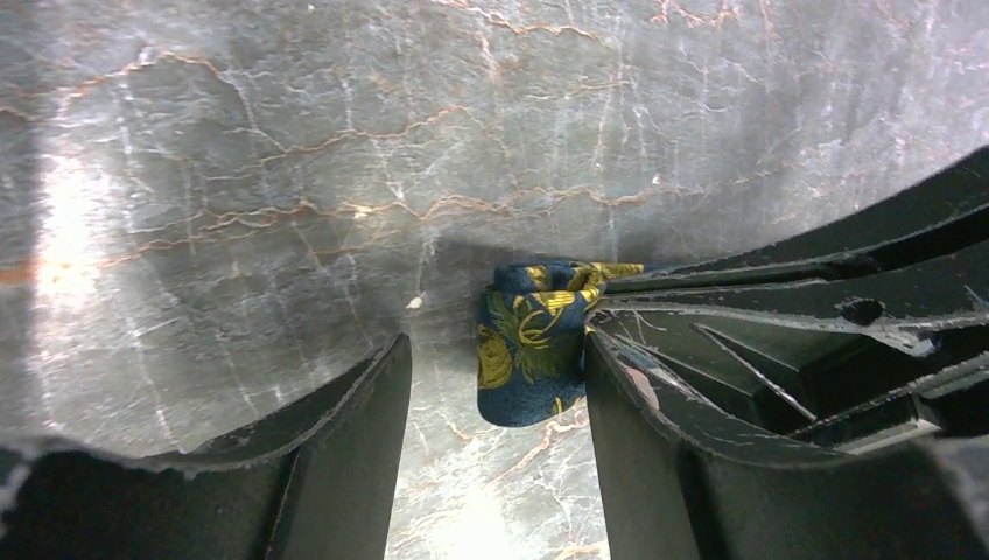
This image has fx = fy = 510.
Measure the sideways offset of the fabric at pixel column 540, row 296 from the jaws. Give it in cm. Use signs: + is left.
-1.2
